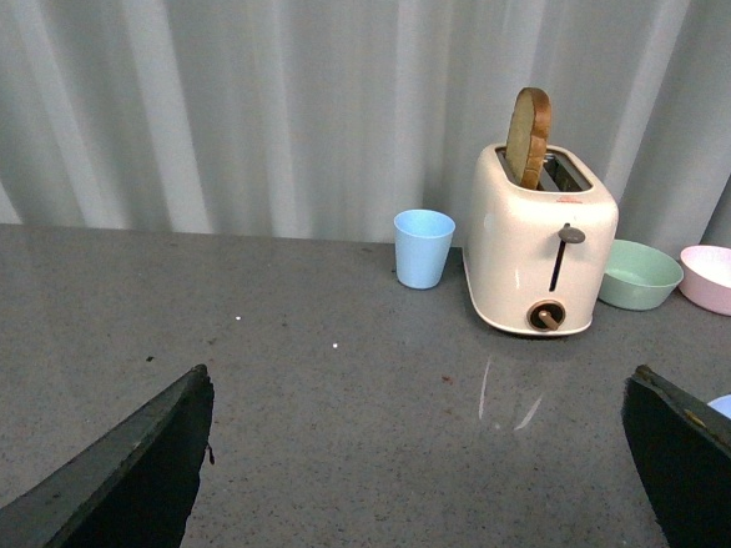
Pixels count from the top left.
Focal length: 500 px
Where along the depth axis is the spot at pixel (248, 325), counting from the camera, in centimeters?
Roughly 57.7 cm
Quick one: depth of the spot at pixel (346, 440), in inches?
Roughly 17.1 in
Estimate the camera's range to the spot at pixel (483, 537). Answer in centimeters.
Roughly 35.7 cm
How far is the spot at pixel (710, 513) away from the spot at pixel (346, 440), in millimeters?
Roughly 380 mm
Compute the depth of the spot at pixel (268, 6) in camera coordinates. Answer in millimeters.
Roughly 595 mm
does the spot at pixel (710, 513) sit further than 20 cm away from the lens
No
